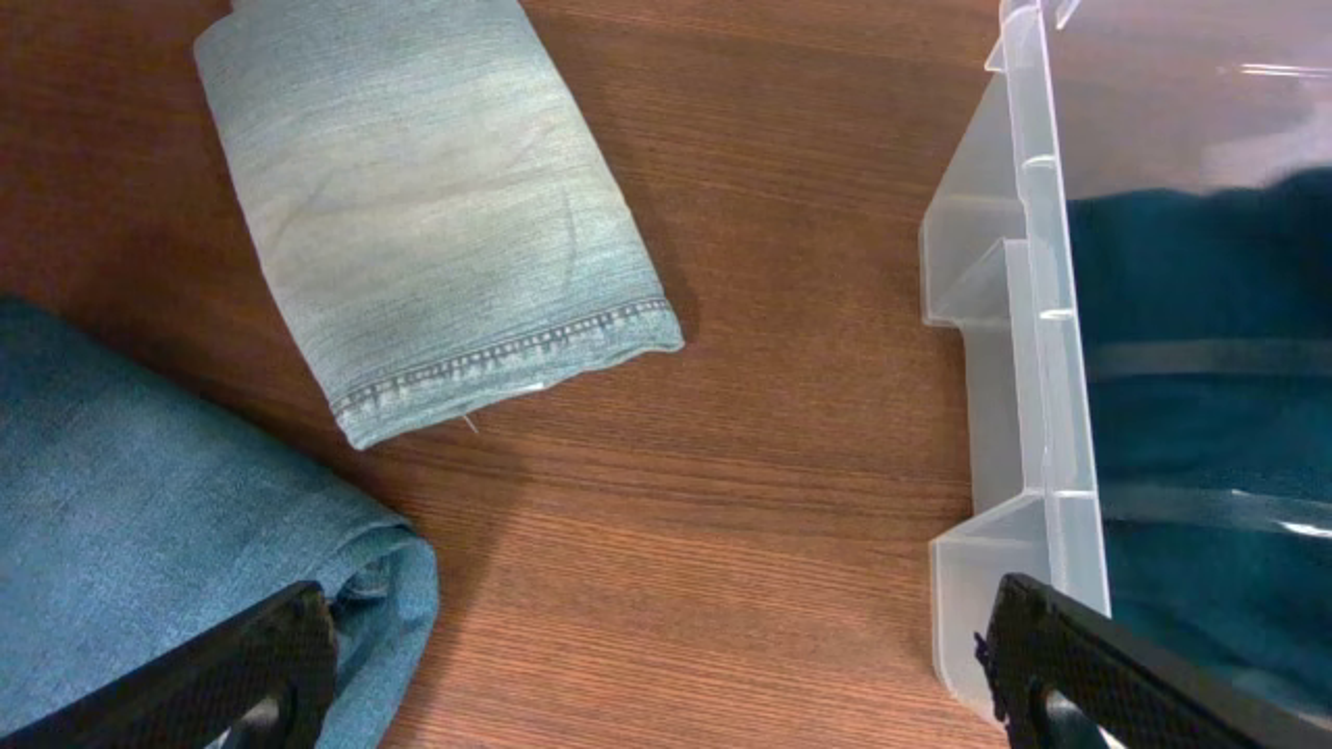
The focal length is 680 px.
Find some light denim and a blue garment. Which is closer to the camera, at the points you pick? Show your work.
Light denim: pixel (460, 273), depth ≈ 29.2 cm
Blue garment: pixel (1204, 269), depth ≈ 25.7 cm
Comparison: 25.7 < 29.2
Answer: blue garment
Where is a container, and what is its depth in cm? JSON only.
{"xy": [1154, 92], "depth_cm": 27.4}
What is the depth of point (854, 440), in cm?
31.4
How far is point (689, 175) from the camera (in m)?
0.357
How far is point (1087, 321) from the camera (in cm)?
27.5
